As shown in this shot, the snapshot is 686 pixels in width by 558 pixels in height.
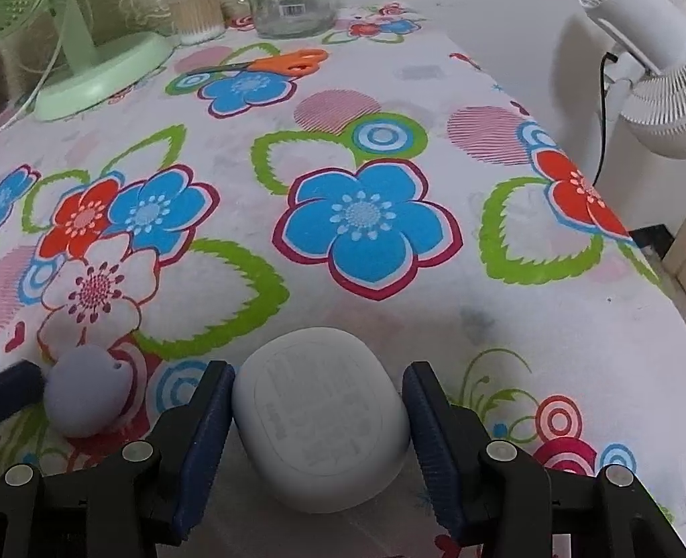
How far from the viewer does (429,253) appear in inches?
6.59

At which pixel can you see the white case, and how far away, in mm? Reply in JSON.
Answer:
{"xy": [322, 423], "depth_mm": 100}

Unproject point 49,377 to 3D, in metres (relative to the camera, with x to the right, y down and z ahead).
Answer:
(-0.118, 0.041, 0.133)

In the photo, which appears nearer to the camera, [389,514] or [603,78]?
[389,514]

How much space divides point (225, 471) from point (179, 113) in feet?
0.828

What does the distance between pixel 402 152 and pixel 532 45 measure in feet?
1.634

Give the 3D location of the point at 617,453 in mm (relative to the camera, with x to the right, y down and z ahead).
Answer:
(93, 59, 108)

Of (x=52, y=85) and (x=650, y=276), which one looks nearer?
(x=650, y=276)

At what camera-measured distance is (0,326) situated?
162 mm

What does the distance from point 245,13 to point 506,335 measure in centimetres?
47.9

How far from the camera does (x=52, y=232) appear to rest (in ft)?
0.669

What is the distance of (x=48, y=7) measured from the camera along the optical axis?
0.265 metres

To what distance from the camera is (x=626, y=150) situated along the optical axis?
722mm

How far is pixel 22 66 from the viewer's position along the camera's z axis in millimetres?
386

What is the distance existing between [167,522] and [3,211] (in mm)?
295

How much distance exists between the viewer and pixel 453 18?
476 millimetres

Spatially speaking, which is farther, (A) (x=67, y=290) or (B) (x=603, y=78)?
(B) (x=603, y=78)

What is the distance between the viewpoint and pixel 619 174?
0.775 m
